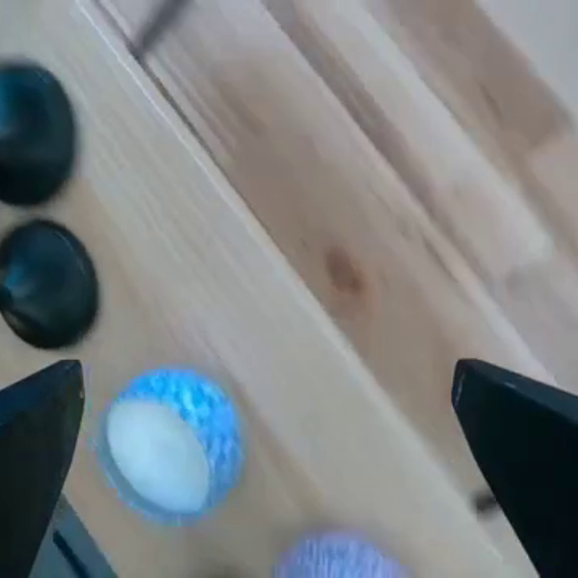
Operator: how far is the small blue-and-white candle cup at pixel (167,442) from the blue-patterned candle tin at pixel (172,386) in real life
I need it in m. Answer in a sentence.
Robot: The direct distance between the blue-patterned candle tin at pixel (172,386) and the small blue-and-white candle cup at pixel (167,442) works out to 0.02 meters.
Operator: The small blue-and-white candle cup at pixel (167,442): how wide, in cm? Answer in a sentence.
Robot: Measured across, the small blue-and-white candle cup at pixel (167,442) comes to 6 centimeters.
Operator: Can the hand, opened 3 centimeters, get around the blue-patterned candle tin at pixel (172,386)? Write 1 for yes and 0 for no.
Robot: 0
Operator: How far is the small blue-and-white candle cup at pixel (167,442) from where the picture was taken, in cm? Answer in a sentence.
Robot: The small blue-and-white candle cup at pixel (167,442) is at a depth of 21 centimeters.
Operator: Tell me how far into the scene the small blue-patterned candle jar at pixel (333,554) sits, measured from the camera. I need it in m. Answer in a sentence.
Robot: The small blue-patterned candle jar at pixel (333,554) is at a depth of 0.20 meters.
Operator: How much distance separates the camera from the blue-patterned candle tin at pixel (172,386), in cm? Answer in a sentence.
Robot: The camera sees the blue-patterned candle tin at pixel (172,386) at a depth of 22 centimeters.
